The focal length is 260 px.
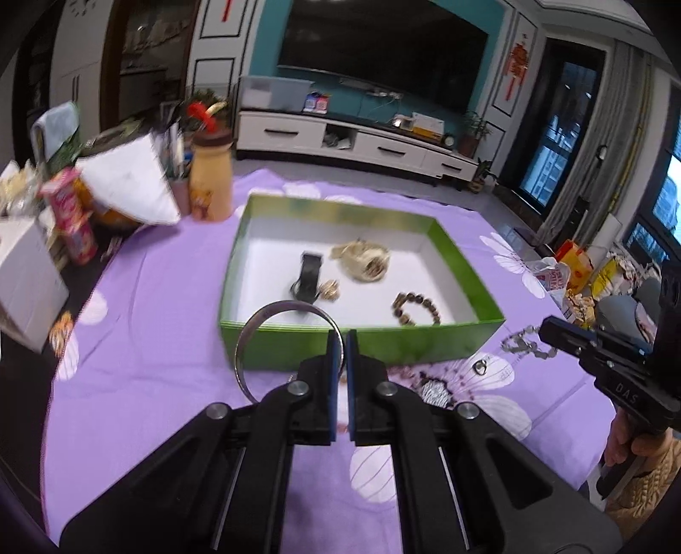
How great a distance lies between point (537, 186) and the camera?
2.287m

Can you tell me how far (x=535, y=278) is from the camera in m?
0.485

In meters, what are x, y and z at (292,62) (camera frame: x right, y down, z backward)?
(-0.355, -1.522, -1.453)

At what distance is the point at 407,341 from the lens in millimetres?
222

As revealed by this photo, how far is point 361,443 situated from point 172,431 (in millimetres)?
190

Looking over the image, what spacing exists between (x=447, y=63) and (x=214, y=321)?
2.478 metres

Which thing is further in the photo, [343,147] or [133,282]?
[343,147]

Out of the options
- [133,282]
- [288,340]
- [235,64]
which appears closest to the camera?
[288,340]

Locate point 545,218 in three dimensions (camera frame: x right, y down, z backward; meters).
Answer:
(2.066, -0.522, -2.002)

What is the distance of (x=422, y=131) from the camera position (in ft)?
6.581

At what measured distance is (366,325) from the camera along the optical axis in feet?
0.958

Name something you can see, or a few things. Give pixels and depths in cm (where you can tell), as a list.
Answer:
- black watch (307, 276): 25.0 cm
- tan bear bottle (210, 183): 33.5 cm
- white paper (127, 183): 28.4 cm
- silver bangle (256, 323)
- white carton (25, 281)
- gold charm (330, 289): 30.8 cm

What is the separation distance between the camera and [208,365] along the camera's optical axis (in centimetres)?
21.1

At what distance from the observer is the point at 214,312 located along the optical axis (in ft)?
0.844

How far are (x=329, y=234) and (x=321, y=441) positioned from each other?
1.075ft

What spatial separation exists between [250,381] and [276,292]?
0.115 meters

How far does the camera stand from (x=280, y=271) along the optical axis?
12.84 inches

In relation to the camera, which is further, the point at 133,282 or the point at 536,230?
the point at 536,230
